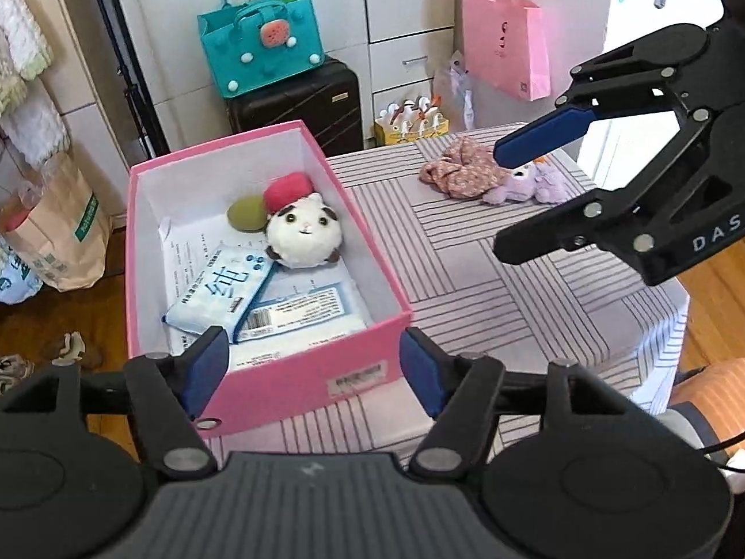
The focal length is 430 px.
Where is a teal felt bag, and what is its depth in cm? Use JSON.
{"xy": [261, 42], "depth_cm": 97.1}
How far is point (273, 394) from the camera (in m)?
0.300
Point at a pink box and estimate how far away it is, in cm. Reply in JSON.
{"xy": [181, 193], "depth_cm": 49.3}
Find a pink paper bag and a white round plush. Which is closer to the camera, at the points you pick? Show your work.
Pink paper bag: pixel (504, 29), depth ≈ 99.0 cm
White round plush: pixel (306, 235), depth ≈ 40.7 cm
Depths: 40.7 < 99.0
Closer to the camera: white round plush
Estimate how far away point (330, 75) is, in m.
1.088
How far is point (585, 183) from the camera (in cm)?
51.0
